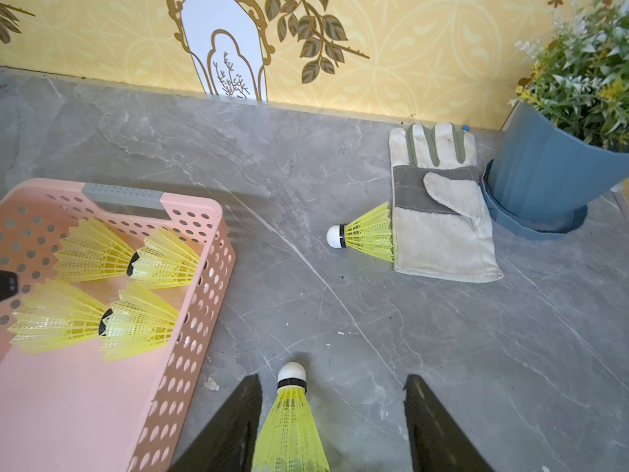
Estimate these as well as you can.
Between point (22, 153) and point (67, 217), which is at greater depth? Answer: Point (22, 153)
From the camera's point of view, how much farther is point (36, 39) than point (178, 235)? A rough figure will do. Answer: 19 cm
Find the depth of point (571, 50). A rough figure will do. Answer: 24 cm
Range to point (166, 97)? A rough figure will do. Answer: 49 cm
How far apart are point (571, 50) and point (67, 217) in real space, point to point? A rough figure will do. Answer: 54 cm
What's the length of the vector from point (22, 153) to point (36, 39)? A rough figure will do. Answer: 23 cm
